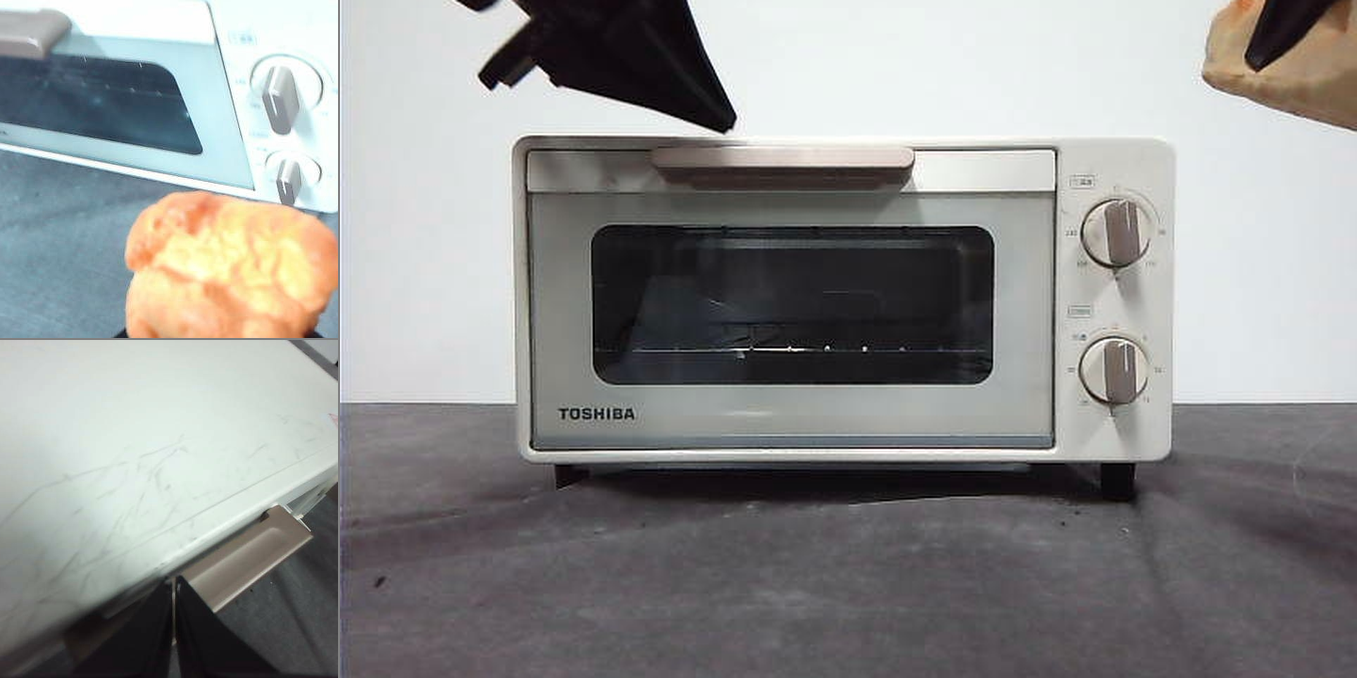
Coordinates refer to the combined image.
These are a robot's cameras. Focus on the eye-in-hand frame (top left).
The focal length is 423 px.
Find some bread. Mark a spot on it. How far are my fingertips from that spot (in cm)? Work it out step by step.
Where the fingertips would meet: at (218, 326), depth ≈ 12.3 cm
Bread: at (232, 284), depth ≈ 9.0 cm
Ahead = object depth - fingertip depth = 9.0 - 12.3 = -3.3 cm
Right of the fingertips ≈ 0.2 cm
Down from the fingertips ≈ -1.7 cm
Straight-line distance = √(ahead² + right² + down²) = √((-3.3)² + 0.2² + (-1.7)²) = 3.7 cm
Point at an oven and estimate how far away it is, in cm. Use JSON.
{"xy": [190, 123], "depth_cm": 28.2}
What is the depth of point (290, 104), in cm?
20.8
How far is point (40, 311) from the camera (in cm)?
35.9
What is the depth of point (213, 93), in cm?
24.3
